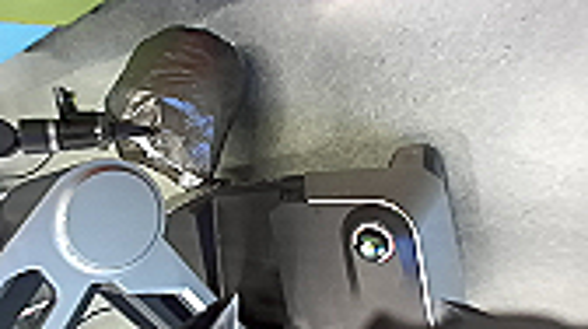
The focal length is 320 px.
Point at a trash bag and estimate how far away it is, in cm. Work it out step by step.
Position in the image: (176, 92)
Edge pixels: (122, 74), (230, 124)
Size in pixels = √((230 − 122)² + (124 − 74)²) = 119 px
Real size ≈ 23.7 cm
Distance = focal length × real size ÷ size in pixels = 320 × 23.7 ÷ 119 = 63.7 cm
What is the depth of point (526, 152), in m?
0.529
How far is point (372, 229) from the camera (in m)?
0.399
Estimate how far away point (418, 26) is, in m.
0.566
